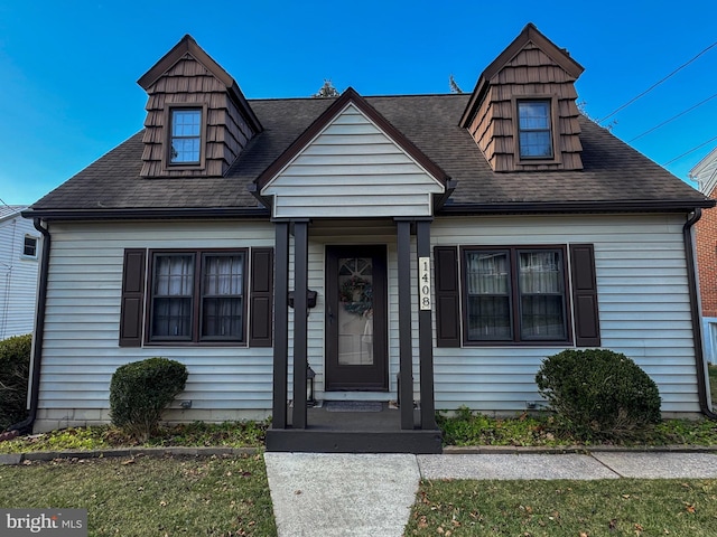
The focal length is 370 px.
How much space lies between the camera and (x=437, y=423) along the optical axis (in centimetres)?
488

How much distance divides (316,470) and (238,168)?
4.88m

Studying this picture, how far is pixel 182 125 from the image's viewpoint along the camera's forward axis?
20.8 feet

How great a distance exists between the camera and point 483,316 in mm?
5426

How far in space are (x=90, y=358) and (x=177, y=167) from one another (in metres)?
3.22

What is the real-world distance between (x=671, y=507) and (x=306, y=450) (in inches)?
133

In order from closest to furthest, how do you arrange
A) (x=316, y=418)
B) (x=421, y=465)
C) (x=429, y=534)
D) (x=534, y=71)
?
(x=429, y=534) < (x=421, y=465) < (x=316, y=418) < (x=534, y=71)

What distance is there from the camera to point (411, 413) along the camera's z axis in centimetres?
428

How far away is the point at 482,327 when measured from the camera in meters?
5.40

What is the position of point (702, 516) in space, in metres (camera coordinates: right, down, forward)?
(2.68, 1.93, 2.88)

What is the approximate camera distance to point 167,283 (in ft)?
18.3

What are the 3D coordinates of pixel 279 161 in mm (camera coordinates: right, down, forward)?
(-965, -1307, 4535)

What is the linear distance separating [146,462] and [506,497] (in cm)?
375

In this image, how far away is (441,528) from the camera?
277 cm

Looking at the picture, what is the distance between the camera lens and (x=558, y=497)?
321cm

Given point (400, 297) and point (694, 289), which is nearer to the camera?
point (400, 297)

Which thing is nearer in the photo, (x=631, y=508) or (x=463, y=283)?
(x=631, y=508)

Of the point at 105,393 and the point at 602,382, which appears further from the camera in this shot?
the point at 105,393

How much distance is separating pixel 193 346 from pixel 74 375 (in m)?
1.78

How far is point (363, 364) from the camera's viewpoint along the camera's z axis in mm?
5660

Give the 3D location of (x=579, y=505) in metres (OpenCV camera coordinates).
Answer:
(1.84, 1.97, 3.08)

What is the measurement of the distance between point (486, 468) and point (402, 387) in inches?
45.7

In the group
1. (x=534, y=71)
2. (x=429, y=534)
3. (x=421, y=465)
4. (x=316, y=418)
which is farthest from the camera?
(x=534, y=71)
